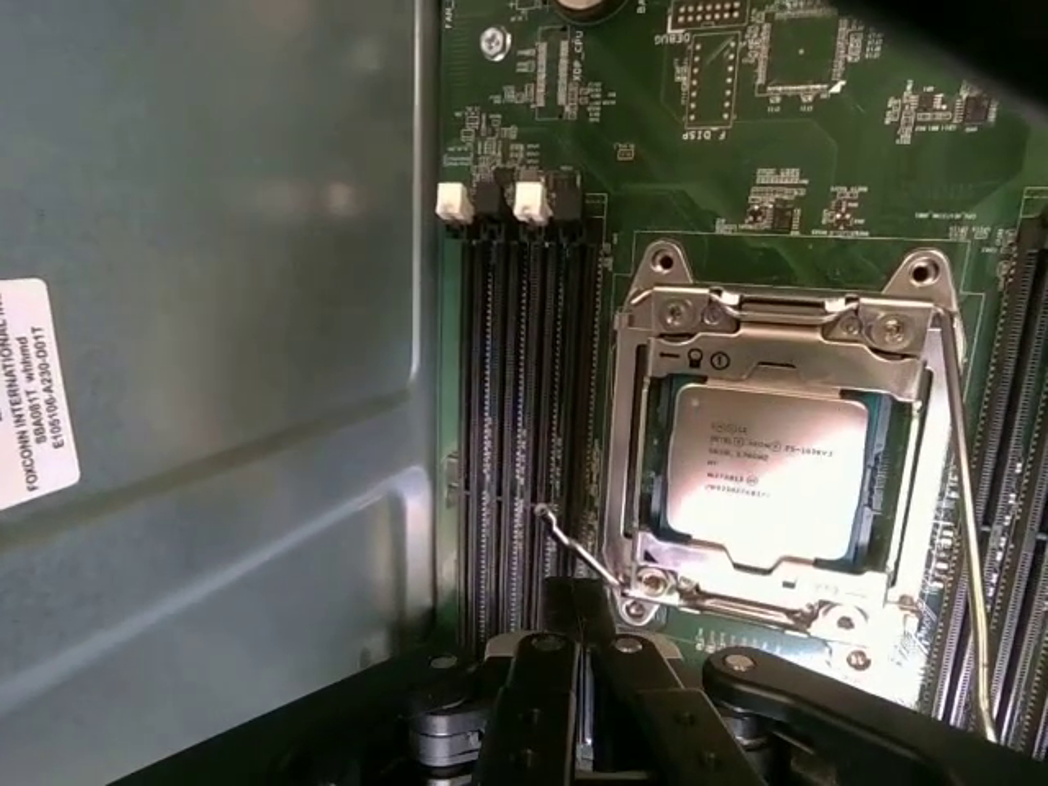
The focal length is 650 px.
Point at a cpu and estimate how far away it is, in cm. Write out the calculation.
Location: (768, 478)
Edge pixels: (667, 472), (860, 488)
Span in pixels = sqrt((860 - 667)^2 + (488 - 472)^2) = 194 px
Physical span ≈ 4.3 cm
Distance = focal length * physical span / span in pixels = 650 * 4.3 / 194 = 14.4 cm
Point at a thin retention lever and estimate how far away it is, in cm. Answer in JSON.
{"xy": [971, 528], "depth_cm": 14.1}
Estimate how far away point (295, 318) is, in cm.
13.4
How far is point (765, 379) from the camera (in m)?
0.147
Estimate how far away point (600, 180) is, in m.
0.159
